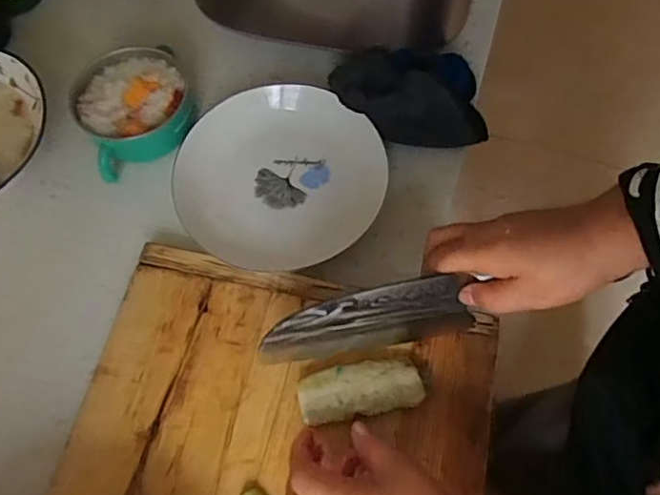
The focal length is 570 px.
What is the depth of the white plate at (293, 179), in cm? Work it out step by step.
Opposite edges: (171, 178), (389, 178)
True size ≈ 20.8 cm
Size in pixels = 389 − 171 = 218 px
Depth = focal length × true size ÷ size in pixels = 570 × 20.8 ÷ 218 = 54.4 cm
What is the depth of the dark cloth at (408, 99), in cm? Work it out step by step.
Opposite edges: (328, 86), (476, 91)
True size ≈ 14.7 cm
Size in pixels = √((476 − 328)² + (91 − 86)²) = 148 px
Depth = focal length × true size ÷ size in pixels = 570 × 14.7 ÷ 148 = 56.6 cm
